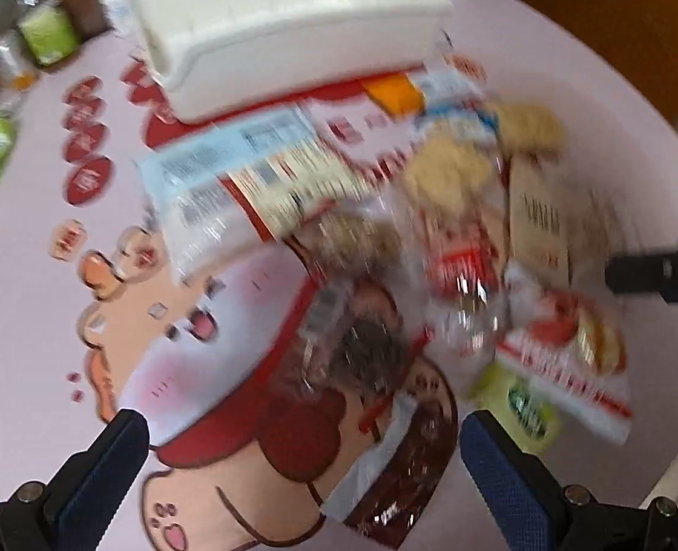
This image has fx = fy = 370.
Along the viewing direction, how far away is the spot at pixel (x=350, y=290) (meters)? Answer: 0.233
Which of these is closer to the viewer: the white rectangular bin at (x=291, y=24) or the dark brown packet at (x=399, y=479)? Answer: dark brown packet
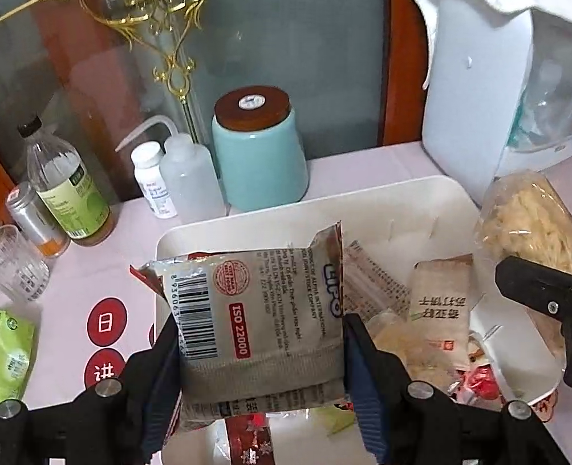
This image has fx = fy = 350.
Along the viewing direction, how far away is the white tray at (x=428, y=203) (meters)? Answer: 0.369
Which of these is closer to the viewer: the white appliance at (x=490, y=98) or the spot at pixel (x=337, y=53)? Answer: white appliance at (x=490, y=98)
